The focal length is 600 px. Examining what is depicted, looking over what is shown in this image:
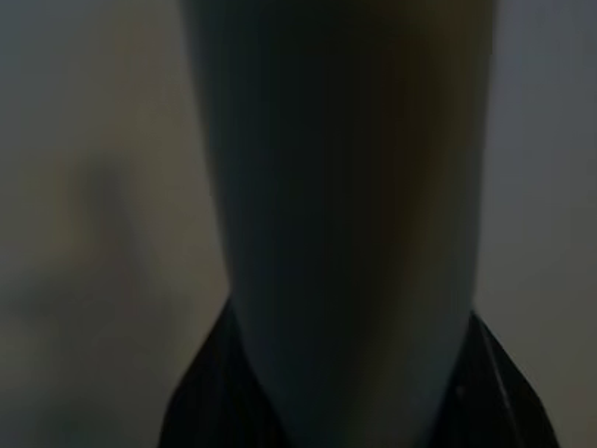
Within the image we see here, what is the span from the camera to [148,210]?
0.306 m

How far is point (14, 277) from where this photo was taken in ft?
1.116

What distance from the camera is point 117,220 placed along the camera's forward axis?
0.311 meters

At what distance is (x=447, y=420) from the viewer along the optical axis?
0.068 metres

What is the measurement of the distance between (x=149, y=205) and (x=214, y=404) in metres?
0.248

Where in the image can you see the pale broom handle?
(333, 162)

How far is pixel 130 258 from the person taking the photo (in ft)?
1.074

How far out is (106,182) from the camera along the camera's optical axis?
11.65 inches

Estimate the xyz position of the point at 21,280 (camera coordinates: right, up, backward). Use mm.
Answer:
(-159, -33, -341)

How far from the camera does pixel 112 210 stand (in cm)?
30.7

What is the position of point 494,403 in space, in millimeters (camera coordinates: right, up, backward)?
(22, -21, -68)

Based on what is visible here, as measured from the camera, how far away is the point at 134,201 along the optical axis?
0.303 m

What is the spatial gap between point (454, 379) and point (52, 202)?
280 millimetres
